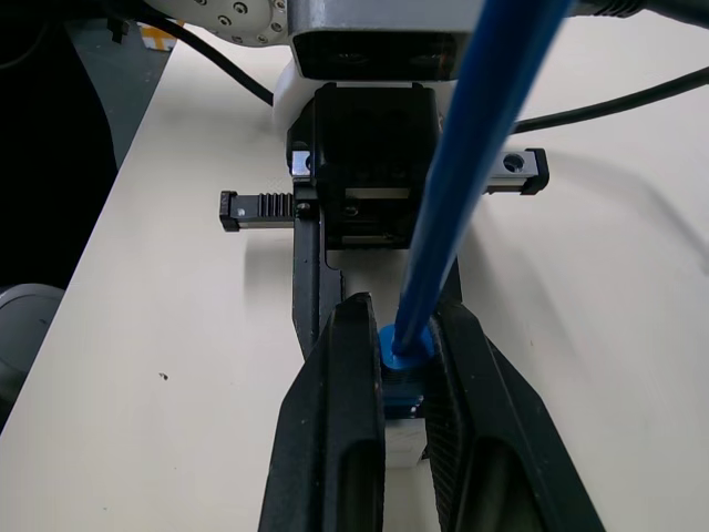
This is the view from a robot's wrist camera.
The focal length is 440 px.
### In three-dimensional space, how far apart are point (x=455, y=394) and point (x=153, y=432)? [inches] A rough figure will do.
~4in.

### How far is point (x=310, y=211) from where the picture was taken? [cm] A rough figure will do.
~13cm.

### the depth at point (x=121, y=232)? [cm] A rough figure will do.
~18cm.

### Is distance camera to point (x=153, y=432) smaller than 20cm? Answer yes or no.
Yes.

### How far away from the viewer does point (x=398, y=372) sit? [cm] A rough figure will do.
~8cm.

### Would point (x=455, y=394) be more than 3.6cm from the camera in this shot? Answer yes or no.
Yes.

